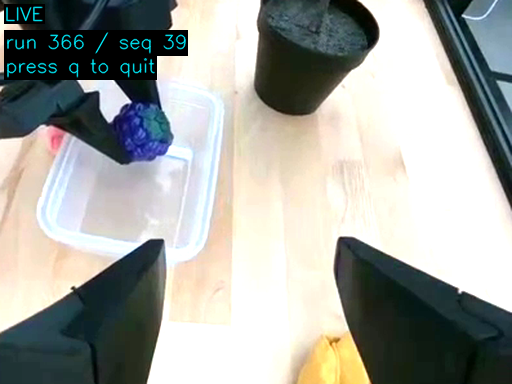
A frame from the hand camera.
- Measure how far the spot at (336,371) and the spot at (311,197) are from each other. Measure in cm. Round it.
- 16 cm
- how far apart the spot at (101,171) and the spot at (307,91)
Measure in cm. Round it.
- 22 cm
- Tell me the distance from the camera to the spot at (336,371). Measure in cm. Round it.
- 29 cm
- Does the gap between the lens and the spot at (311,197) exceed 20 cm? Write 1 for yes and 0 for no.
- 1
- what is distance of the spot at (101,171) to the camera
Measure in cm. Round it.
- 36 cm
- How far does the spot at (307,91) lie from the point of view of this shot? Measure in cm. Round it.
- 43 cm
